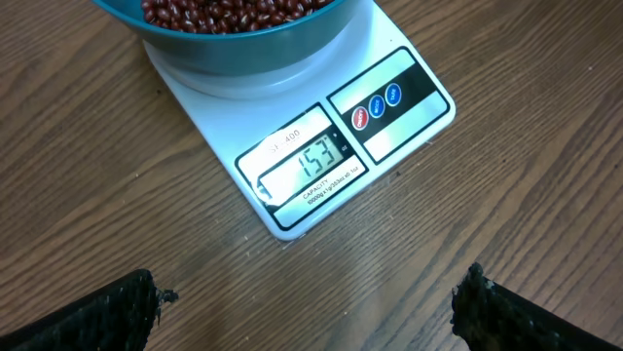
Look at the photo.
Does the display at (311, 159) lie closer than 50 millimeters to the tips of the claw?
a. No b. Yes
a
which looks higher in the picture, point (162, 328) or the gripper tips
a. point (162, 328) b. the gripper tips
b
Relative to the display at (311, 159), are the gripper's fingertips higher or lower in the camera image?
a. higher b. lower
b
